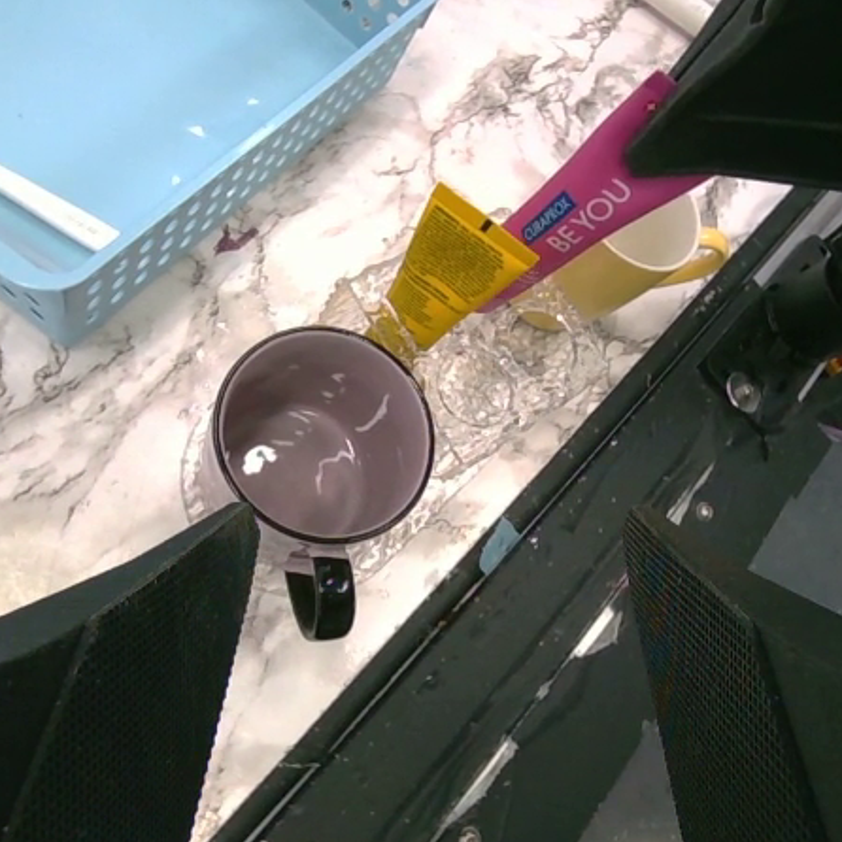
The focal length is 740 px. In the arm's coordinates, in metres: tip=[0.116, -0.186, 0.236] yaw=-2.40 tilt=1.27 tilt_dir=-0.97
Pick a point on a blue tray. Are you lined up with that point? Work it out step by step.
Blue tray: at (150, 93)
Going straight down, the gripper lands at: (259, 629)
Error right in the picture ≈ -0.088 m
Error up in the picture ≈ 0.279 m
Picture right, in the arm's axes = (cos(yaw), sin(yaw)) = (cos(-2.40), sin(-2.40)) = (-0.737, -0.675)
Picture up, in the arm's axes = (-sin(yaw), cos(yaw)) = (0.675, -0.737)
Move = error right * picture right + error up * picture up = -0.088 * (-0.737, -0.675) + 0.279 * (0.675, -0.737) = (0.253, -0.146) m
Target = tip + move = (0.116, -0.186) + (0.253, -0.146) = (0.369, -0.332) m
Distance to move = sqrt(0.253^2 + (-0.146)^2) = 0.292 m
Lined up (within 0.02 m)? 0.292 >= 0.02, so no
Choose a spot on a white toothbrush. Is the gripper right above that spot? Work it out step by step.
White toothbrush: at (74, 221)
Going straight down, the gripper lands at: (259, 629)
Error right in the picture ≈ -0.108 m
Error up in the picture ≈ 0.186 m
Picture right, in the arm's axes = (cos(yaw), sin(yaw)) = (cos(-2.40), sin(-2.40)) = (-0.737, -0.675)
Picture up, in the arm's axes = (-sin(yaw), cos(yaw)) = (0.675, -0.737)
Move = error right * picture right + error up * picture up = -0.108 * (-0.737, -0.675) + 0.186 * (0.675, -0.737) = (0.205, -0.064) m
Target = tip + move = (0.116, -0.186) + (0.205, -0.064) = (0.321, -0.250) m
Distance to move = sqrt(0.205^2 + (-0.064)^2) = 0.215 m
Lined up (within 0.02 m)? 0.215 >= 0.02, so no
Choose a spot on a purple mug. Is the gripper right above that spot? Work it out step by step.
Purple mug: at (321, 423)
Going straight down, the gripper lands at: (259, 629)
Error right in the picture ≈ 0.018 m
Error up in the picture ≈ 0.098 m
Picture right, in the arm's axes = (cos(yaw), sin(yaw)) = (cos(-2.40), sin(-2.40)) = (-0.737, -0.675)
Picture up, in the arm's axes = (-sin(yaw), cos(yaw)) = (0.675, -0.737)
Move = error right * picture right + error up * picture up = 0.018 * (-0.737, -0.675) + 0.098 * (0.675, -0.737) = (0.053, -0.084) m
Target = tip + move = (0.116, -0.186) + (0.053, -0.084) = (0.169, -0.270) m
Distance to move = sqrt(0.053^2 + (-0.084)^2) = 0.099 m
Lined up (within 0.02 m)? 0.099 >= 0.02, so no
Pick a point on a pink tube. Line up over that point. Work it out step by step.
Pink tube: at (589, 201)
Going straight down, the gripper lands at: (259, 629)
Error right in the picture ≈ 0.078 m
Error up in the picture ≈ 0.140 m
Picture right, in the arm's axes = (cos(yaw), sin(yaw)) = (cos(-2.40), sin(-2.40)) = (-0.737, -0.675)
Picture up, in the arm's axes = (-sin(yaw), cos(yaw)) = (0.675, -0.737)
Move = error right * picture right + error up * picture up = 0.078 * (-0.737, -0.675) + 0.140 * (0.675, -0.737) = (0.037, -0.156) m
Target = tip + move = (0.116, -0.186) + (0.037, -0.156) = (0.153, -0.342) m
Distance to move = sqrt(0.037^2 + (-0.156)^2) = 0.160 m
Lined up before moving (within 0.02 m)? 0.160 >= 0.02, so no
